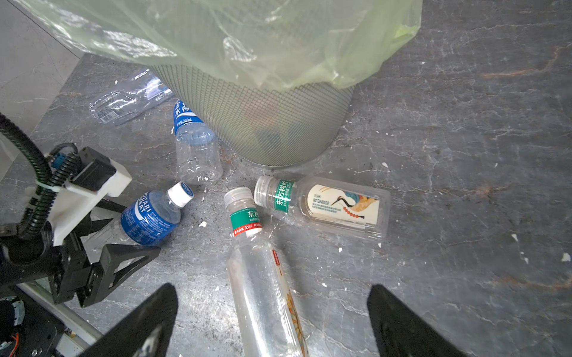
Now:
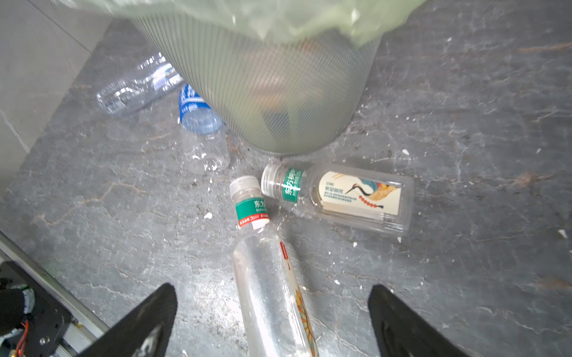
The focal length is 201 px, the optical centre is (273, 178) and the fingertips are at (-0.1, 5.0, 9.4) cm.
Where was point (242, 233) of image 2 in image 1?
[237, 240]
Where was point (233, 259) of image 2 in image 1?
[228, 266]
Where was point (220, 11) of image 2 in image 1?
[223, 68]
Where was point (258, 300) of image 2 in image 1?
[252, 304]
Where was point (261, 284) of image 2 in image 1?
[254, 289]
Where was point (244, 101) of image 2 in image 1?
[240, 125]
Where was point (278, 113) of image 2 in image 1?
[271, 135]
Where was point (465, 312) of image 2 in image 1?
[435, 308]
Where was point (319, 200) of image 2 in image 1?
[307, 210]
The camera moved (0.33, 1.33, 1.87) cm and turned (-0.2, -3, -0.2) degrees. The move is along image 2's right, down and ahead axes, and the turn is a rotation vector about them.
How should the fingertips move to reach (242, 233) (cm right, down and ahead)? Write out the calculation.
Match in image 1: (237, 240)
Lens distortion: small
With the camera's turn undone = (237, 240) rotated by (0.2, 3, 0.2) degrees = (248, 239)
Disparity in x = 248 − 242 = 6 px, too small to triangulate
Depth by eye ≈ 23.2 cm
Right of the camera ≈ -3.5 cm
Down from the camera ≈ 5.9 cm
Offset = (right, down, depth) − fingertips = (-3.5, 5.9, 23.2) − (-0.1, 5.0, 9.4) = (-3.4, 0.9, 13.8) cm
Between the fingers? no
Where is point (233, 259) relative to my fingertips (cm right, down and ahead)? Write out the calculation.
Match in image 1: (228, 266)
Lens distortion: small
With the camera's turn undone = (228, 266) rotated by (0.2, 3, 0.2) degrees = (239, 264)
Disparity in x = 239 − 233 = 6 px, too small to triangulate
Depth by eye ≈ 22.0 cm
Right of the camera ≈ -4.4 cm
Down from the camera ≈ 8.3 cm
Offset = (right, down, depth) − fingertips = (-4.4, 8.3, 22.0) − (-0.1, 5.0, 9.4) = (-4.3, 3.3, 12.6) cm
Between the fingers? no
